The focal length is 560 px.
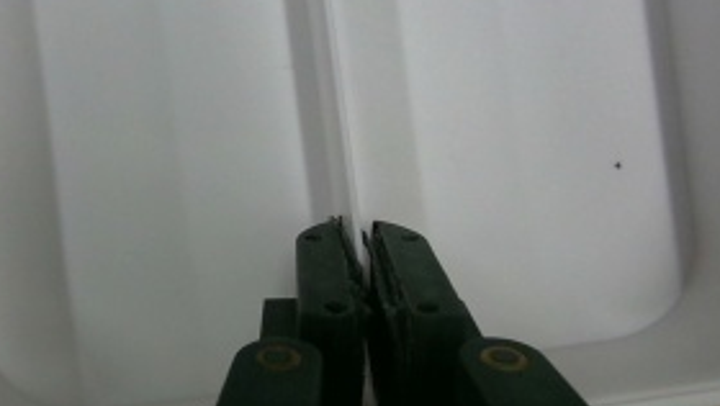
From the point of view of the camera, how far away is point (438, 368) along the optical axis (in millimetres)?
78

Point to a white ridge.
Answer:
[330, 80]

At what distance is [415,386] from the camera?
78 mm

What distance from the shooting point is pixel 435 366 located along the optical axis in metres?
0.078

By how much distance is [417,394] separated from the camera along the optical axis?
78 mm
